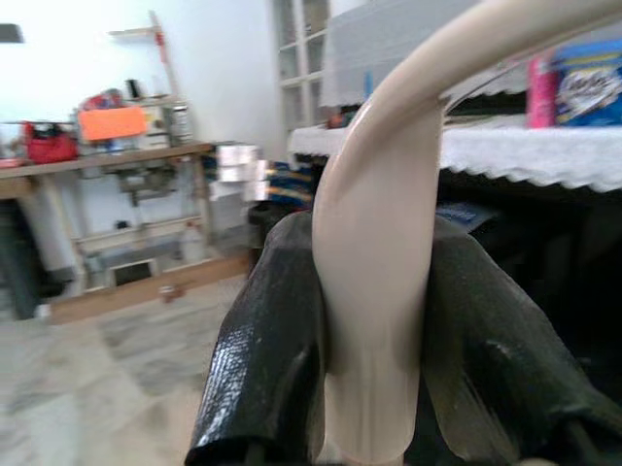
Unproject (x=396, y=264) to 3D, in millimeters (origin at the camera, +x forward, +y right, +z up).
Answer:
(65, 14, -6)

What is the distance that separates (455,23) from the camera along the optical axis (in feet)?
0.223

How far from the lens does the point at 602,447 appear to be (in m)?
0.061

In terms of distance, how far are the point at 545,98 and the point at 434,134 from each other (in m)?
1.036

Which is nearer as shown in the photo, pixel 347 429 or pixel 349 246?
pixel 349 246

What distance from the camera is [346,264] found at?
0.214 ft

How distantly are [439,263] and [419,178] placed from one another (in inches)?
0.64

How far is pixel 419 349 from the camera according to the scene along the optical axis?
75 mm

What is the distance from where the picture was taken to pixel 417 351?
0.075 meters

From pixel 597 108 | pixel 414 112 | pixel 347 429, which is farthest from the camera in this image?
pixel 597 108

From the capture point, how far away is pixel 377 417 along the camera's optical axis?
82 millimetres

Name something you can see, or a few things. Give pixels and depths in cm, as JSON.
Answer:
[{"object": "dustpan", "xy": [384, 243], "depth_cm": 6.3}]

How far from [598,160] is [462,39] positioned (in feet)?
3.007

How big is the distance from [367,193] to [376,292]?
18mm

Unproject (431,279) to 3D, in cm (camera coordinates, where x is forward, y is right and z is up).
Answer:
(6.8, 2.1, -0.9)

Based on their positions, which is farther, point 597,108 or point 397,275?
point 597,108

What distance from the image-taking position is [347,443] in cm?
8.8

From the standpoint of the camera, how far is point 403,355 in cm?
7.4
